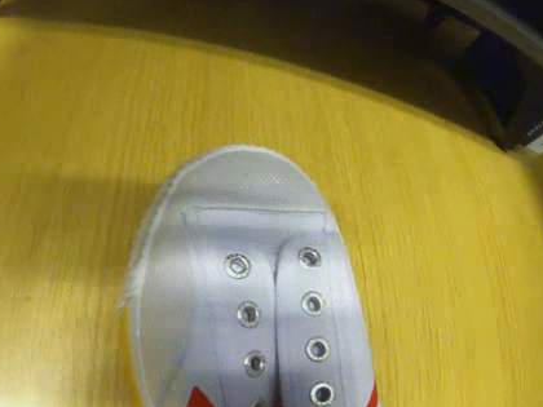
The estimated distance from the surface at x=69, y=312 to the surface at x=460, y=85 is 41.2 centimeters.
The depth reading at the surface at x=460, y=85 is 38.2 centimeters.
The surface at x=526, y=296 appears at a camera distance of 25.8 centimeters.
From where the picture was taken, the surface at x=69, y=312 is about 13.5 centimeters away.
